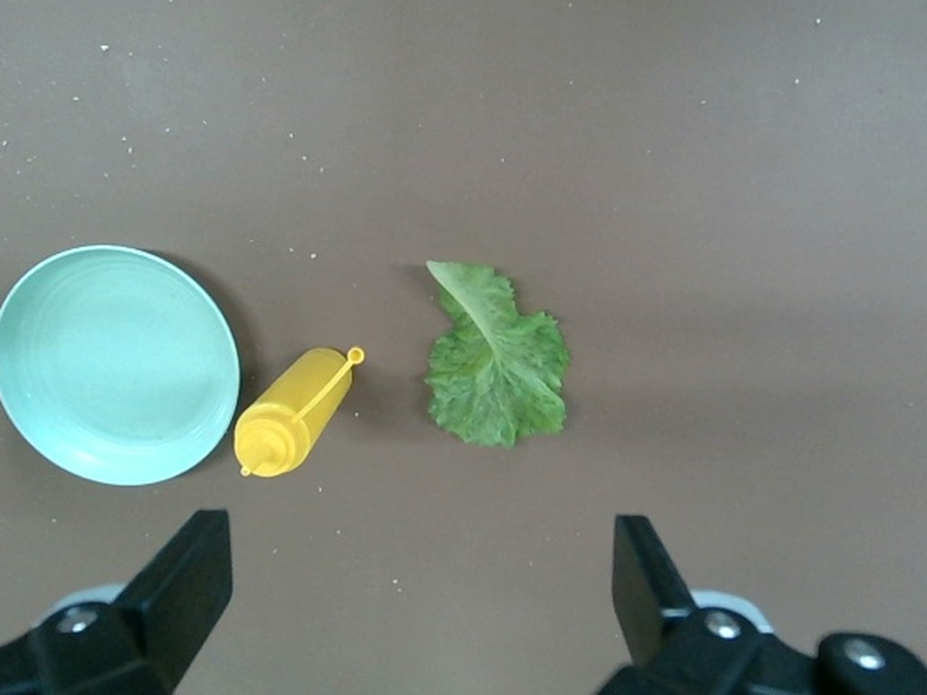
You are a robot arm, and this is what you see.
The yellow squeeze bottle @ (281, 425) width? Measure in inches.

about 2 inches

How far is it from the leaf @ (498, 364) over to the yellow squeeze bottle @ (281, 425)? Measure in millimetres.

about 189 millimetres

